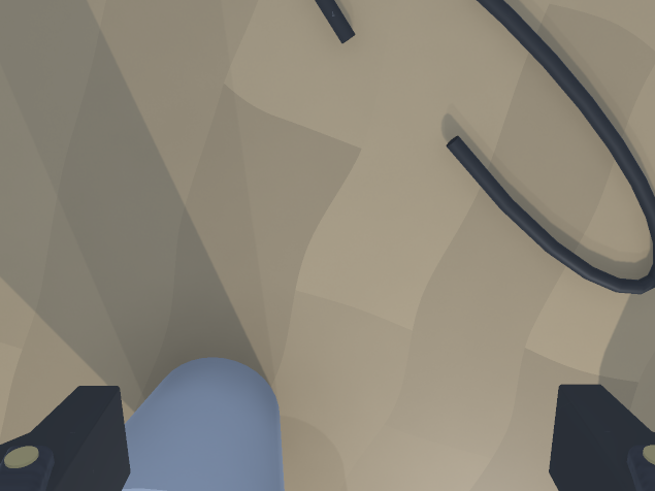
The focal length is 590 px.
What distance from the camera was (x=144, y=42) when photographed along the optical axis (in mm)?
211

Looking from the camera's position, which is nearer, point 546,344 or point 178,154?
point 178,154

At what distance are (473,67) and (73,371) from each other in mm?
203

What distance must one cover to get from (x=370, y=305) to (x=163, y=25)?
0.433ft

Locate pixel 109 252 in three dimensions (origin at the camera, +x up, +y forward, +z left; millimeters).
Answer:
(-3, 234, 87)

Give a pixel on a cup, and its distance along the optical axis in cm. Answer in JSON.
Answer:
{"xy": [206, 432], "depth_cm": 18.6}

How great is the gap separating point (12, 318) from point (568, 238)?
0.747 ft

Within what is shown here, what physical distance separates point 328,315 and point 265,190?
0.06m

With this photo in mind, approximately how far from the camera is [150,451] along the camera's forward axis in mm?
172

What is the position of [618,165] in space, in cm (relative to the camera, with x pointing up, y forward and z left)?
(3.0, 22.2, -11.0)

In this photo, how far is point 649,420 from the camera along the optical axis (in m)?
0.25

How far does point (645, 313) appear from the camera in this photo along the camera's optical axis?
0.24 metres

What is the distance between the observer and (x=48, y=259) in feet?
0.77

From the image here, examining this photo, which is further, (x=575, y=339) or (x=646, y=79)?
(x=575, y=339)

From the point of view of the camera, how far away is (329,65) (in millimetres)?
213

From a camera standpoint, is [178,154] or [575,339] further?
[575,339]

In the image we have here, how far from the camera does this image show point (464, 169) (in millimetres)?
223

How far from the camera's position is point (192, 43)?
0.693 feet
